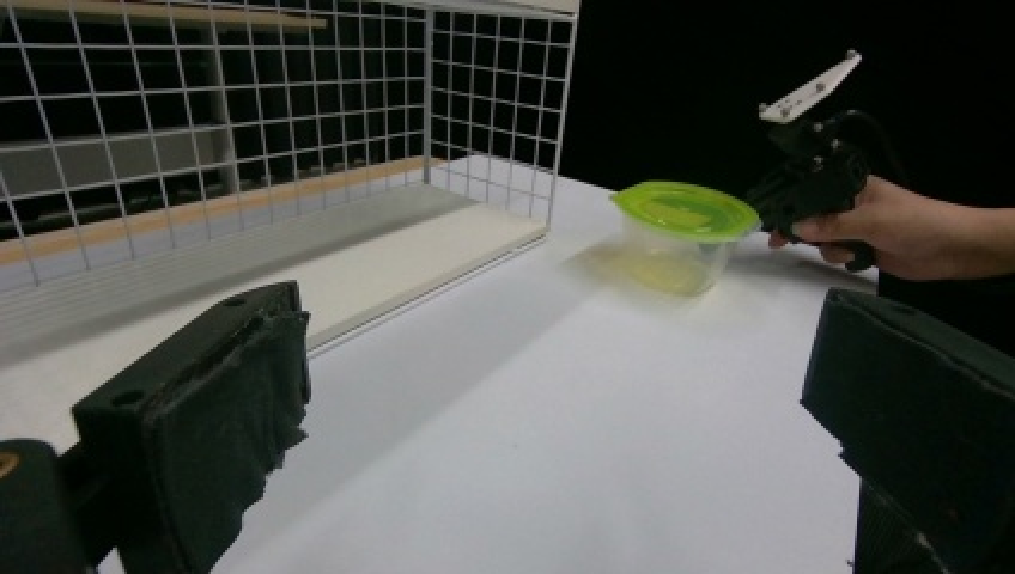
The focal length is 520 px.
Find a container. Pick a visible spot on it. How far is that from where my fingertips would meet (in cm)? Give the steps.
Where the fingertips would meet: pixel (551, 321), depth ≈ 11.4 cm
Container: pixel (688, 221), depth ≈ 41.3 cm
Forward = object depth − fingertip depth = 41.3 − 11.4 = 29.9 cm
Right of the fingertips ≈ 13.4 cm
Down from the fingertips ≈ -6.0 cm
Total distance = √(forward² + right² + down²) = √(29.9² + 13.4² + (-6.0)²) = 33.3 cm
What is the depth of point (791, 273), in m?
0.475
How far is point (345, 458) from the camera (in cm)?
23.6
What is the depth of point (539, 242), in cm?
47.7
